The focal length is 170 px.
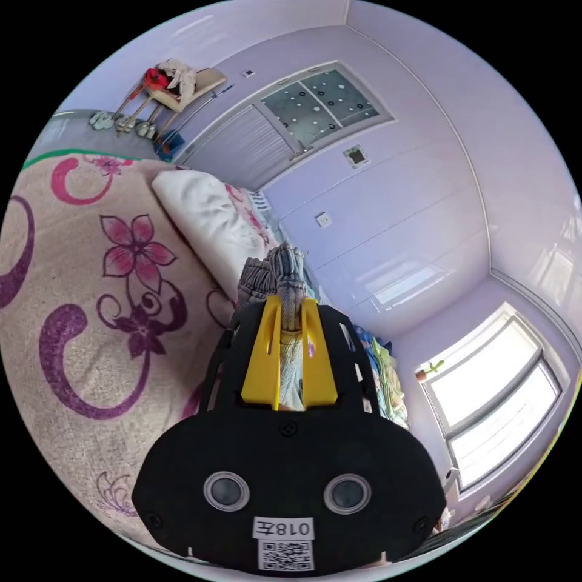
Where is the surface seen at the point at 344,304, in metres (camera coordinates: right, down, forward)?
(0.622, 0.109, 1.975)

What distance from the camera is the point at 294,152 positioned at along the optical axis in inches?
50.62

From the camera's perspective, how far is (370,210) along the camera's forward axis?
1.480m

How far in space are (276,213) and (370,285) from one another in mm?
1293

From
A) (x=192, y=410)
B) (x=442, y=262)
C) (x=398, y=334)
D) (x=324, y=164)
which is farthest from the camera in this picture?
(x=398, y=334)

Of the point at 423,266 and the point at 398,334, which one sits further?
the point at 398,334

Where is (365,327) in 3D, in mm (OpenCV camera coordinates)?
(960, 425, 2105)

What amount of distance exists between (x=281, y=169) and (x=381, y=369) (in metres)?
2.129

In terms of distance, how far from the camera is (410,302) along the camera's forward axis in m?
1.904

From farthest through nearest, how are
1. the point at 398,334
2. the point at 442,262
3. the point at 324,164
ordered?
the point at 398,334, the point at 442,262, the point at 324,164

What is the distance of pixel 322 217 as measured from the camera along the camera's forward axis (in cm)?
156.0

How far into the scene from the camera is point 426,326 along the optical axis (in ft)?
6.366

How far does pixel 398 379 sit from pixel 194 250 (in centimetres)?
209.4

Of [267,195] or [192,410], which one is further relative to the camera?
[267,195]

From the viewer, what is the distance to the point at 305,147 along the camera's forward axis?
1253mm

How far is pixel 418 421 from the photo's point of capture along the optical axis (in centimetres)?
113.6

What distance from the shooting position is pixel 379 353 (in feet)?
5.302

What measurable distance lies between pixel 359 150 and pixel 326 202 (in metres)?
0.649

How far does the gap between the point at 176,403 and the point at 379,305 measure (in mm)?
2168

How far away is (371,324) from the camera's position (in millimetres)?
2085

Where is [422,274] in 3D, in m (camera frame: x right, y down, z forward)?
(1.605, -0.252, 1.725)

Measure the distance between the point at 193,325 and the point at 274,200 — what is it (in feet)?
5.171
